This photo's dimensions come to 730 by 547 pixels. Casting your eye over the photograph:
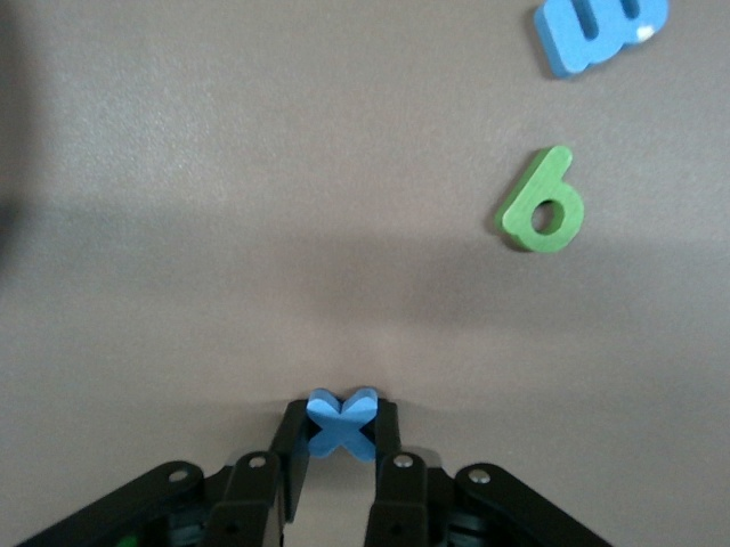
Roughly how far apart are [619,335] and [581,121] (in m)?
0.077

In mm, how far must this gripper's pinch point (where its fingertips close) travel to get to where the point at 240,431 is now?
37

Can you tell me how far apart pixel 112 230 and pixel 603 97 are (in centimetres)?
16.8

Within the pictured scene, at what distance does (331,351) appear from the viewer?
15.5 cm

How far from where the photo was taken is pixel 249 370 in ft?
0.506

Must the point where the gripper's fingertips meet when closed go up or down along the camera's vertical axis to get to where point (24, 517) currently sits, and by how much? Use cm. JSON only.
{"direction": "down", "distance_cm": 2.5}

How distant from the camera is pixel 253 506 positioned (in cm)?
9.2

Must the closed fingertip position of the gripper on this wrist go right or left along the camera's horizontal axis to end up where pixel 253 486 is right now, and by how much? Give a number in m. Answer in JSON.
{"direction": "left", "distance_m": 0.017}

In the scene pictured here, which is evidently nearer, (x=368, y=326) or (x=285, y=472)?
(x=285, y=472)

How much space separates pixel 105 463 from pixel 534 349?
0.523 ft

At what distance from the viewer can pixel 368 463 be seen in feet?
0.533

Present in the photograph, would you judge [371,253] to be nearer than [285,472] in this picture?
No

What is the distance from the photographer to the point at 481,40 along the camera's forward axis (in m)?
0.140

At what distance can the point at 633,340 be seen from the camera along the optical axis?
159mm

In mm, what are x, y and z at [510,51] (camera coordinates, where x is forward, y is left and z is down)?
(141, -46, -73)

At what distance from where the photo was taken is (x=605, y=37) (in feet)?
0.444

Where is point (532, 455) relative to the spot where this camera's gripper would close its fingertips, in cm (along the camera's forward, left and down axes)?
(0.1, -7.2, 0.4)

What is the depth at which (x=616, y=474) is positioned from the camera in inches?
6.62

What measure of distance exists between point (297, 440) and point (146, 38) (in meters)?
0.133

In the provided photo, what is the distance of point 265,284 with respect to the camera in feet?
0.491

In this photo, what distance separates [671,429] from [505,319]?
0.079m

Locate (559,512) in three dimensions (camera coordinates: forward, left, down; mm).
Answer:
(97, -42, 52)

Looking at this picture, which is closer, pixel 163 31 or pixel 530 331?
pixel 163 31

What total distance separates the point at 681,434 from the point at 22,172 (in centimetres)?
24.9

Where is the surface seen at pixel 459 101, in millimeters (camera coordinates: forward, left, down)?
(143, -29, -57)
